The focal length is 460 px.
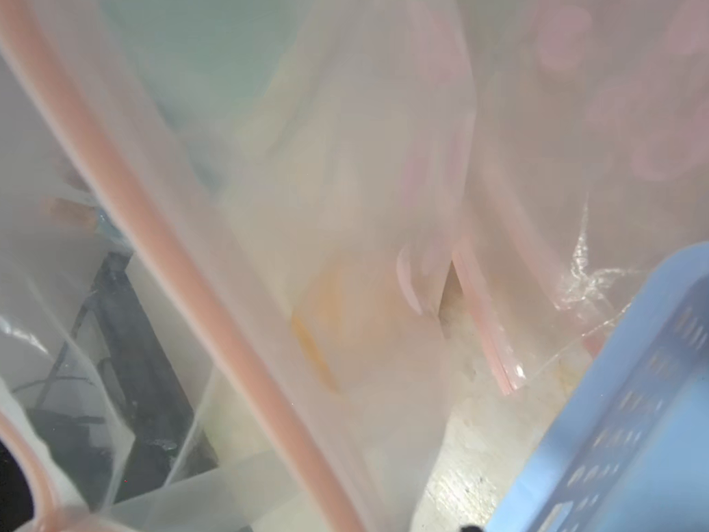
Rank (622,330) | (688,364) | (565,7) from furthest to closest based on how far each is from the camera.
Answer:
(565,7)
(688,364)
(622,330)

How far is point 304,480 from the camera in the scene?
7.2 centimetres

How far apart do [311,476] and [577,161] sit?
0.22 meters

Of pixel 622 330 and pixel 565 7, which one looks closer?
pixel 622 330

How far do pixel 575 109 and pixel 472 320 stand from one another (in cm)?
12.1

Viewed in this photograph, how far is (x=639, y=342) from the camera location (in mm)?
127

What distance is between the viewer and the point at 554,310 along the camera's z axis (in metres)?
0.22

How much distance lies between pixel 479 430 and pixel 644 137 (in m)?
0.16

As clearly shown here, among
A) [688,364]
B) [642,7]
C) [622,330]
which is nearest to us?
[622,330]

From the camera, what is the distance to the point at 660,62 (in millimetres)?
217

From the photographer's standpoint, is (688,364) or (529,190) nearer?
(688,364)

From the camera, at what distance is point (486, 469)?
228 millimetres

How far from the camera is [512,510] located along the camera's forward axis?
0.457 ft

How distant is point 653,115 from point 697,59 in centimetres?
2.9

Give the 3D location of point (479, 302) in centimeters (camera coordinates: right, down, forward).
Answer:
(7.2, 2.0, 25.4)

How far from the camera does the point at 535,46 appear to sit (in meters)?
0.27

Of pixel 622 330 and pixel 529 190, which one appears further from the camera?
pixel 529 190

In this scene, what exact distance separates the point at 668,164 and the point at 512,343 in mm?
110

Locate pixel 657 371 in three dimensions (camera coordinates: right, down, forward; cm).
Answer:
(10.4, 3.4, 14.3)

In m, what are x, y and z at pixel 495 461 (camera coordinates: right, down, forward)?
(0.073, 0.095, 0.226)

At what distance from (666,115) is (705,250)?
0.12m

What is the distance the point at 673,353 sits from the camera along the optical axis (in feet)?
0.47

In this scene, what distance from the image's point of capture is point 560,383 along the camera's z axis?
8.40 inches
